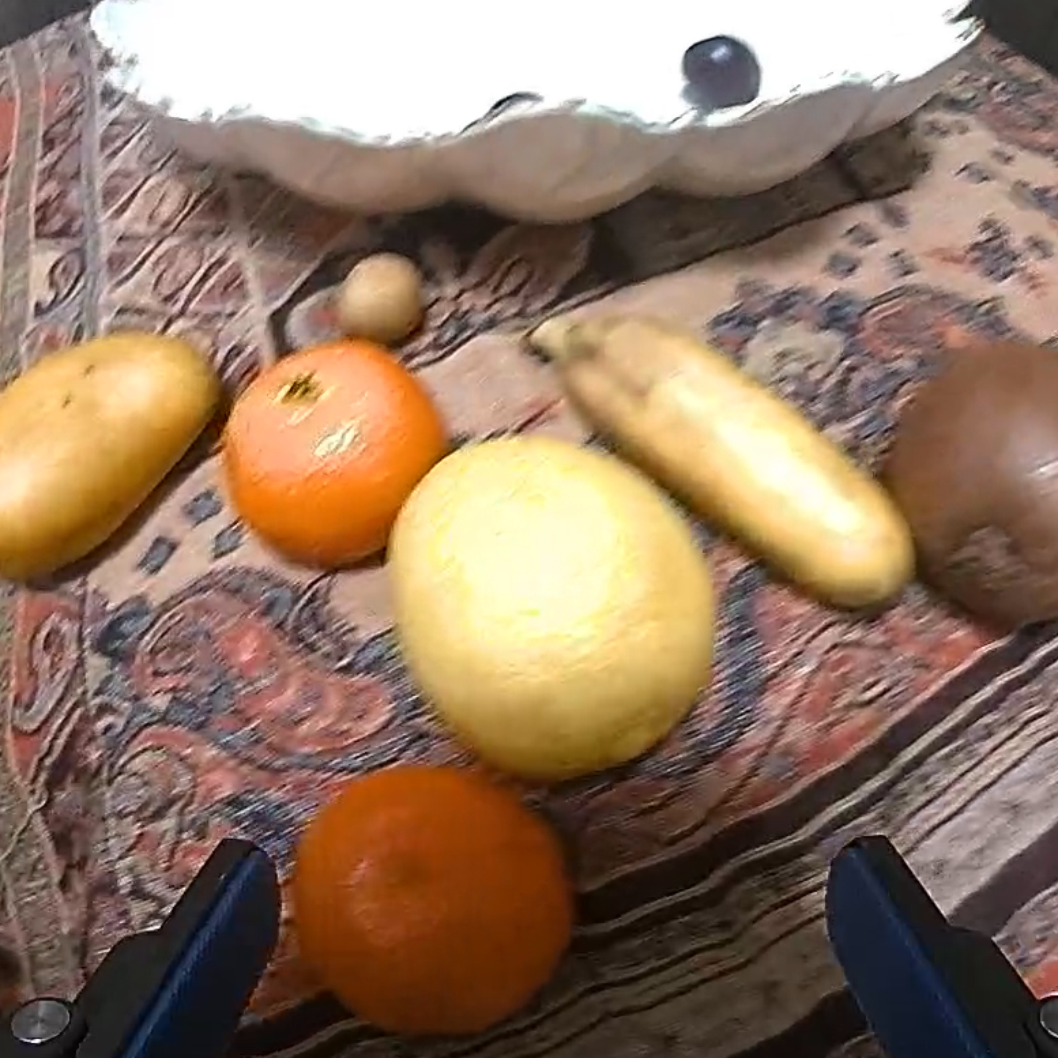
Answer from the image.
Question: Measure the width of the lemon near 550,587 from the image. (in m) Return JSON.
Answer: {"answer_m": 0.051}

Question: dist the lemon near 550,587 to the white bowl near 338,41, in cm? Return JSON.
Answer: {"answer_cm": 26.4}

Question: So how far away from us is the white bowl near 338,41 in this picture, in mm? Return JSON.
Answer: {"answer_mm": 256}

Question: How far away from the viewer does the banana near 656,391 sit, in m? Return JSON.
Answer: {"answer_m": 0.169}

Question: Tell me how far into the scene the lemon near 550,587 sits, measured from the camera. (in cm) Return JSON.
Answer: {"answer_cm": 12.4}

